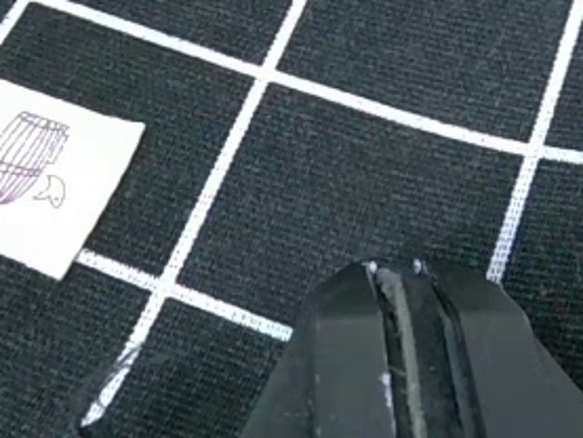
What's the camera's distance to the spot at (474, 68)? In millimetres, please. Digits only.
121
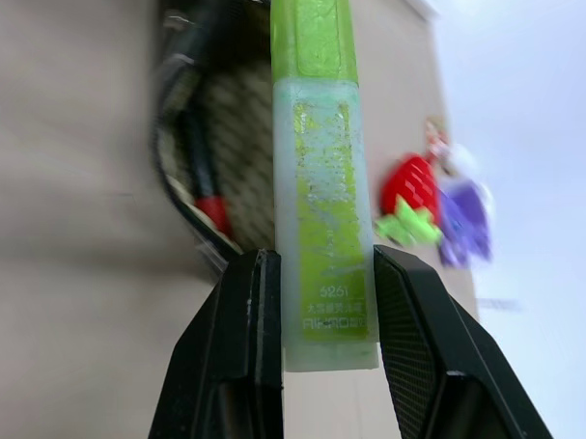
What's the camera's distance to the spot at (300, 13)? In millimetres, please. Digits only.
111
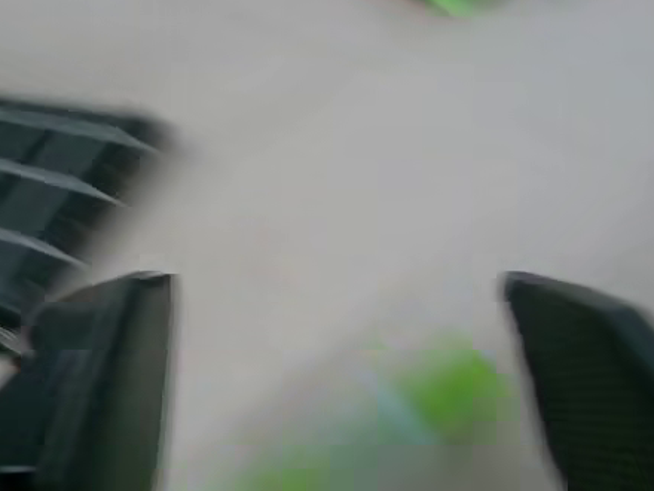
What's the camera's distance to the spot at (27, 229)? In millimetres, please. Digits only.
247
